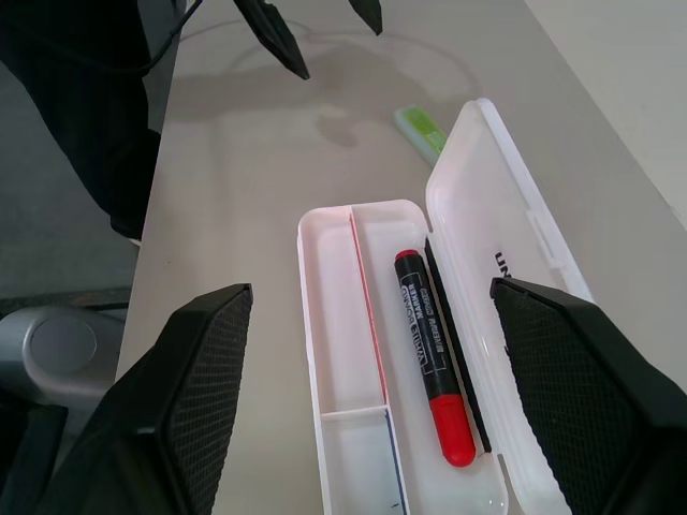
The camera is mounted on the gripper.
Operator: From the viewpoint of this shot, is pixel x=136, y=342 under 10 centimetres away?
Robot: no
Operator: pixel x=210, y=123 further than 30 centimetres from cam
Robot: yes
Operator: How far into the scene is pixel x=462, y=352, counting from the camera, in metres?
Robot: about 0.241 metres
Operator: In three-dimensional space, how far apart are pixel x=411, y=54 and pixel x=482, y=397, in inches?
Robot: about 13.6 inches
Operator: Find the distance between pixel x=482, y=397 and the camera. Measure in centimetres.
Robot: about 22.5 centimetres
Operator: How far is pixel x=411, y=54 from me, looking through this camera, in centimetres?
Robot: about 42.8 centimetres
